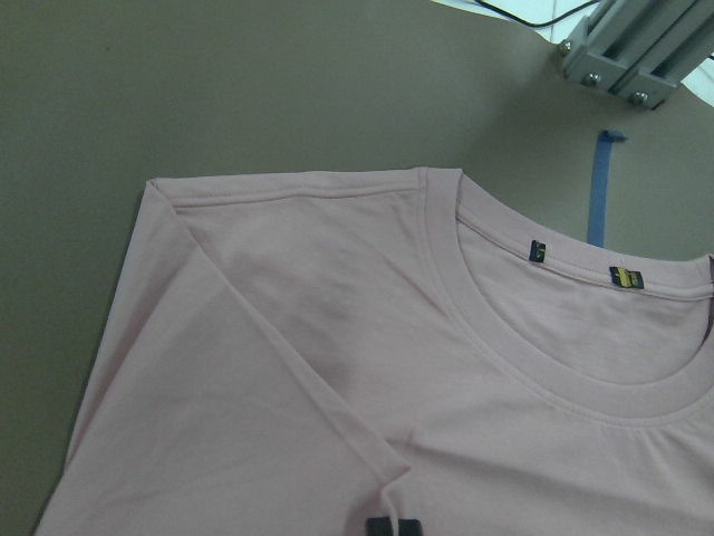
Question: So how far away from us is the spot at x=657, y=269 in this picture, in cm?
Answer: Roughly 28.8 cm

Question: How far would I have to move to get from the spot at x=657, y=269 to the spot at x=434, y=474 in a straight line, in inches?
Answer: Roughly 6.8 in

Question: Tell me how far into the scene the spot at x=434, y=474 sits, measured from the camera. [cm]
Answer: Roughly 22.1 cm

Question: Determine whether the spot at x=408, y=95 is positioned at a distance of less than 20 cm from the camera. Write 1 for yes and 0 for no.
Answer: 0

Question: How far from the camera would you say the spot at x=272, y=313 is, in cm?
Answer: Roughly 23.3 cm

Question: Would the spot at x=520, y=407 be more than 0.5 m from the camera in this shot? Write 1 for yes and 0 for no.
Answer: 0

